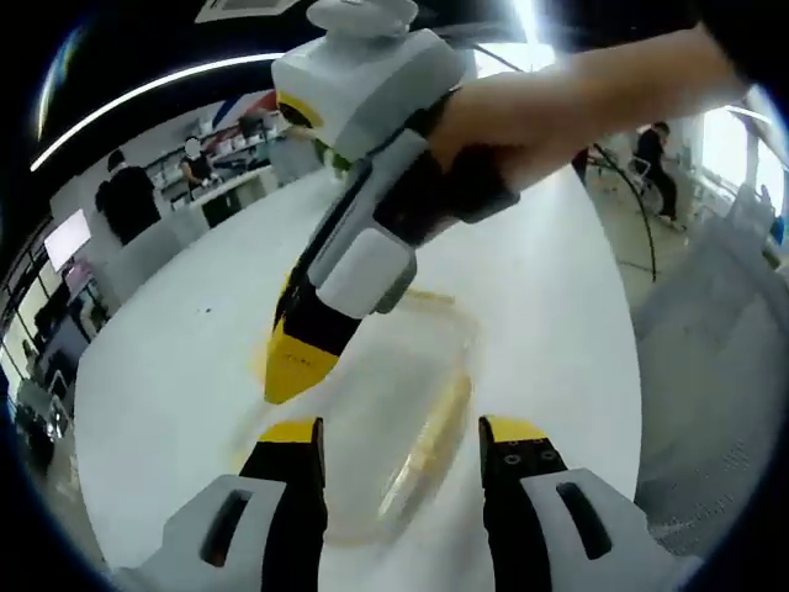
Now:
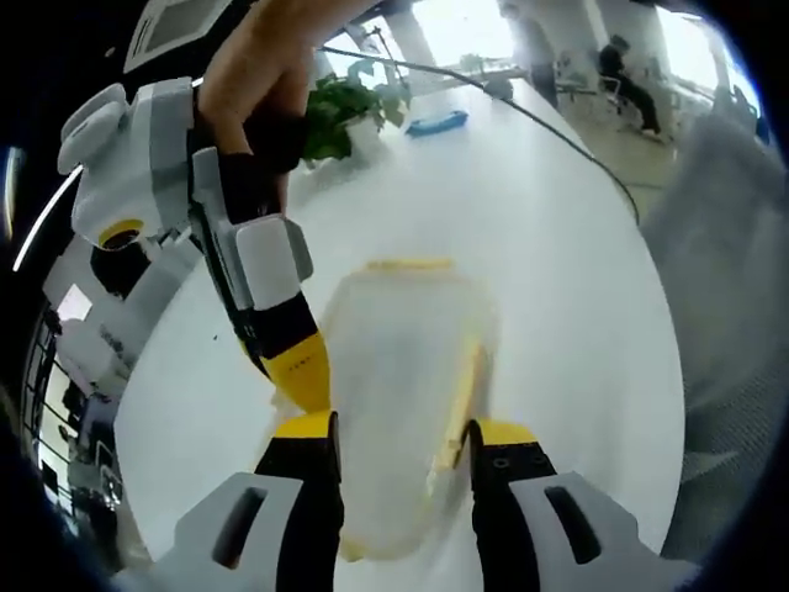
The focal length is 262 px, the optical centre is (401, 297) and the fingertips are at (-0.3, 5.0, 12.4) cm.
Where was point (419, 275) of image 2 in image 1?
[422, 304]
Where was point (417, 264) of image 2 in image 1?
[425, 294]
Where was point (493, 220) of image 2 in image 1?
[500, 271]
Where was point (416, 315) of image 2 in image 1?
[410, 337]
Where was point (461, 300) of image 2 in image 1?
[454, 334]
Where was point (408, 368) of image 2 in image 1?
[393, 381]
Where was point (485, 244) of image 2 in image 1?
[487, 291]
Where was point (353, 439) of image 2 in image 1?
[326, 437]
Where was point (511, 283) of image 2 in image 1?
[502, 329]
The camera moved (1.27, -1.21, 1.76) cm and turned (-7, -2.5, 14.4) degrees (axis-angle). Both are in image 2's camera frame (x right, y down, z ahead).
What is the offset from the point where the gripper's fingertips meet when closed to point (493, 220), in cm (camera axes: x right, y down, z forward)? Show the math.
In image 1: (500, 271)
Lens distortion: too large to triangulate
Depth by eye ~ 28.9 cm
Right of the camera ~ 10.9 cm
Down from the camera ~ -9.2 cm
Offset = (right, down, depth) - fingertips = (10.9, -9.2, 28.9) - (-0.3, 5.0, 12.4) = (11.2, -14.2, 16.5) cm
If I closed now, would that point be between the fingertips? no
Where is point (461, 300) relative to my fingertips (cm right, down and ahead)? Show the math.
In image 1: (454, 334)
Lens distortion: too large to triangulate
Depth by eye ~ 23.4 cm
Right of the camera = (x - centre x) * depth / focal length = (461 - 401) * 23.4 / 262 = 5.4 cm
Down from the camera = (y - centre y) * depth / focal length = (300 - 297) * 23.4 / 262 = 0.3 cm
Offset = (right, down, depth) - fingertips = (5.4, 0.3, 23.4) - (-0.3, 5.0, 12.4) = (5.7, -4.7, 11.0) cm
If I closed now, would that point be between the fingertips? no
